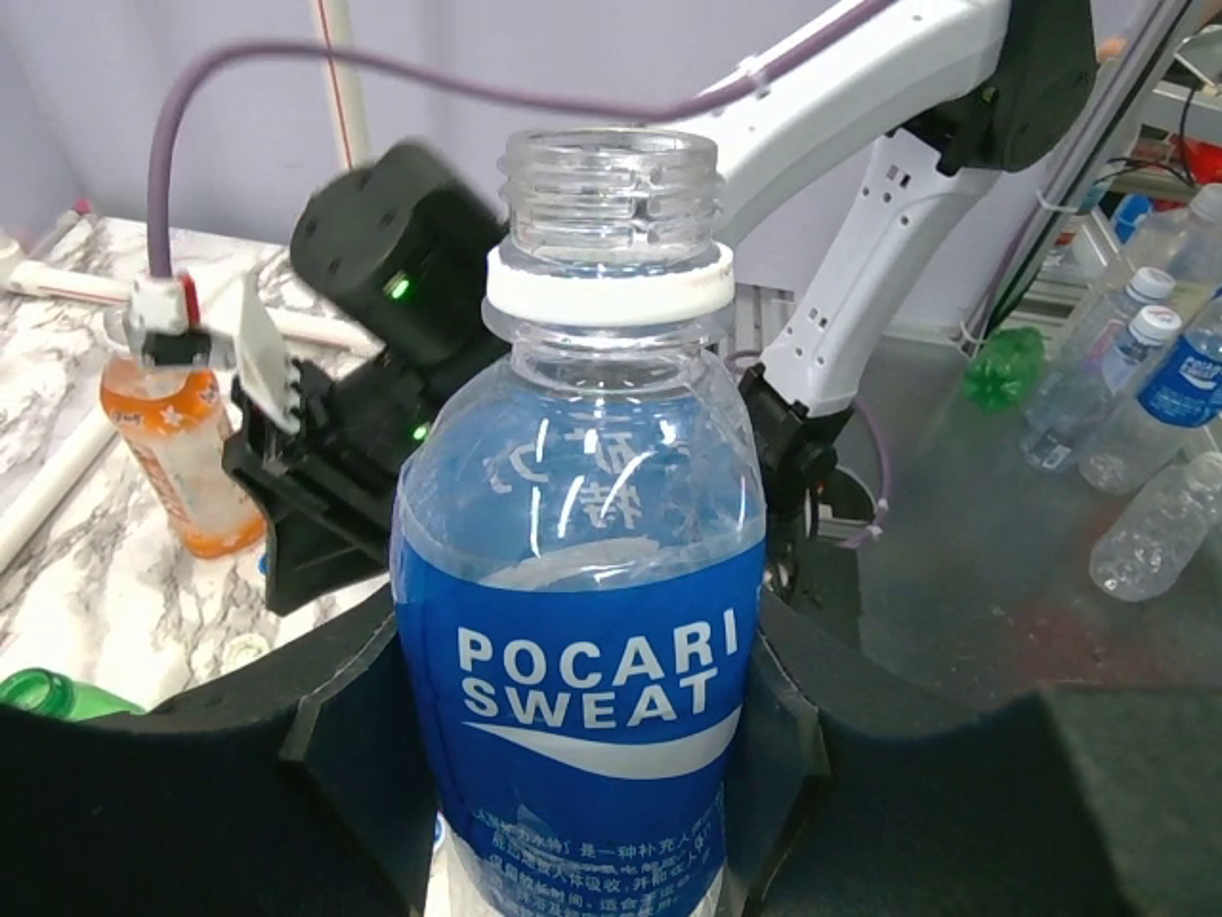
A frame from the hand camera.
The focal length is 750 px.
If the pocari bottle seen at (579,545) is ranked as less distant from the camera than the green bottle seen at (1003,373), is that ranking correct or wrong?
correct
To keep a tool well away from the pocari bottle seen at (579,545), on which side of the orange bottle seen at (167,411) should it wait, left or right in the image?
left
In the camera image, which way should you move to go from the orange bottle seen at (167,411) toward the green bottle seen at (1003,373), right or left?
right
Sweeping the green bottle seen at (1003,373) away from the pocari bottle seen at (579,545) means moving it which way in the image, right or left?
right
If the gripper always grabs whichever remaining object is closest to the camera, would it grab the orange bottle seen at (167,411) later than the pocari bottle seen at (579,545)?
yes
